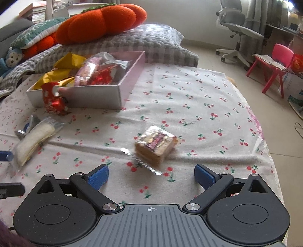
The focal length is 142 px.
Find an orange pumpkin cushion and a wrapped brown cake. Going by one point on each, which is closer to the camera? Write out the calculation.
Orange pumpkin cushion: pixel (102, 23), depth ≈ 32.6 cm
Wrapped brown cake: pixel (156, 145), depth ≈ 15.4 cm
Depths: 15.4 < 32.6
Answer: wrapped brown cake
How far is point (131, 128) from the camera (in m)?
0.201
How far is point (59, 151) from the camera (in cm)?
17.1
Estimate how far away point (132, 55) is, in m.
0.337
